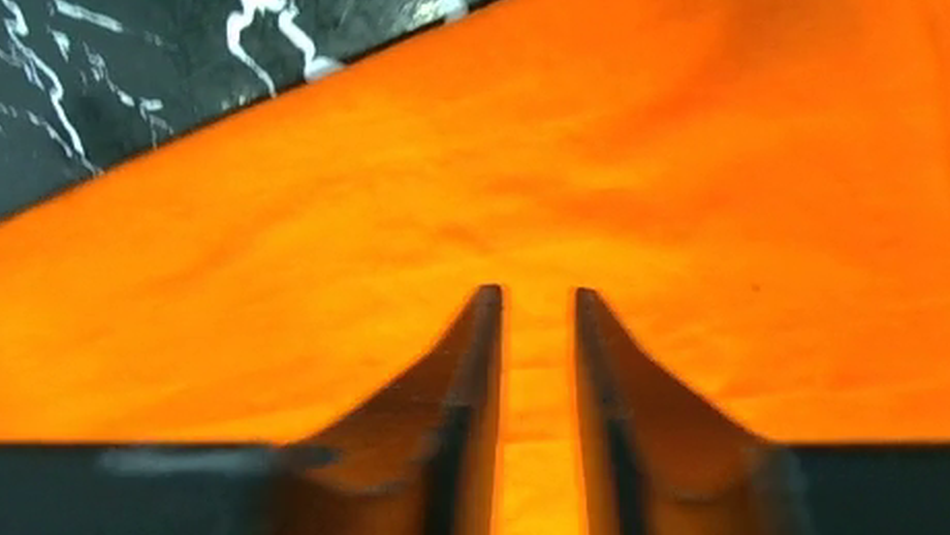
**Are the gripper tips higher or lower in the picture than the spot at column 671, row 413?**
higher

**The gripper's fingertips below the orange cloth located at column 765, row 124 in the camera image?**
yes

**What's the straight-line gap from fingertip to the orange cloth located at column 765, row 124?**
0.071 m

